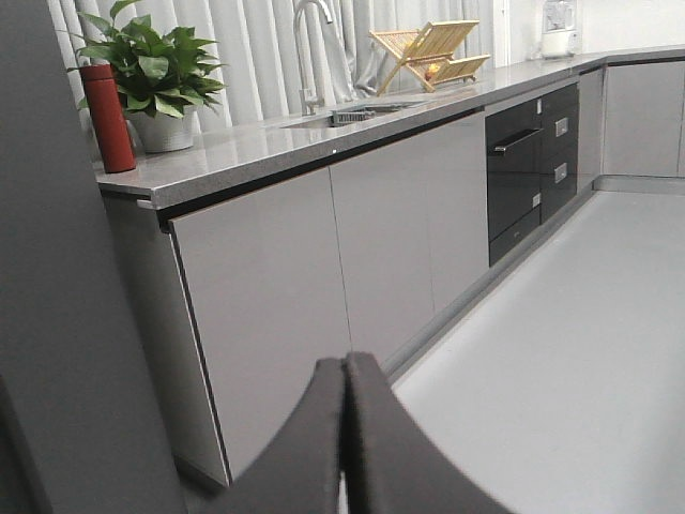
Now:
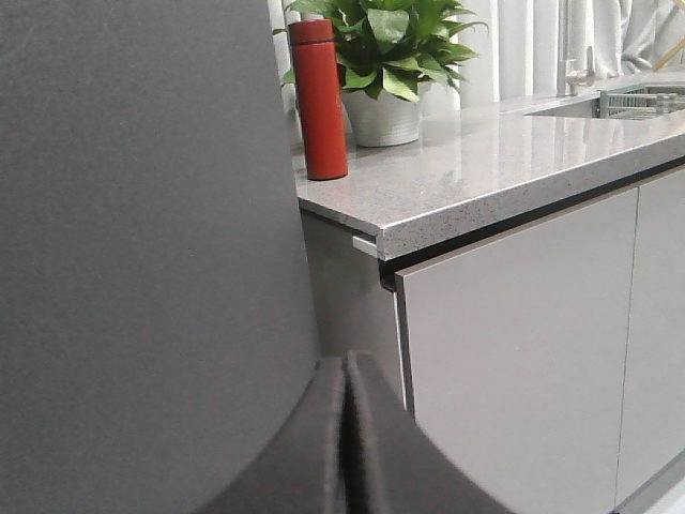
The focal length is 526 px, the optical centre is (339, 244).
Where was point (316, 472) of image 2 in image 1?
on the gripper
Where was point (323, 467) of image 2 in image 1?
on the gripper
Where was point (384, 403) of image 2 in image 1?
on the gripper
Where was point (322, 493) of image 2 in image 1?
on the gripper
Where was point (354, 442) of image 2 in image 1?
on the gripper
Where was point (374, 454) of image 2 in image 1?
on the gripper
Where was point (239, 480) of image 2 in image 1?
on the gripper
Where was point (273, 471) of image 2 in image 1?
on the gripper
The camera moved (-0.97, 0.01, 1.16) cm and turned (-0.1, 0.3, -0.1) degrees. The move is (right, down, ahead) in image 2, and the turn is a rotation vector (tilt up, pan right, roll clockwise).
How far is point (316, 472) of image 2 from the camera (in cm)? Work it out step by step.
Same point in image 1: it moves with the camera, so can't triangulate
Depth ~ 7.1 cm
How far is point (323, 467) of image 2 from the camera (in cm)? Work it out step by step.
Same point in image 1: it moves with the camera, so can't triangulate
Depth ~ 7.2 cm
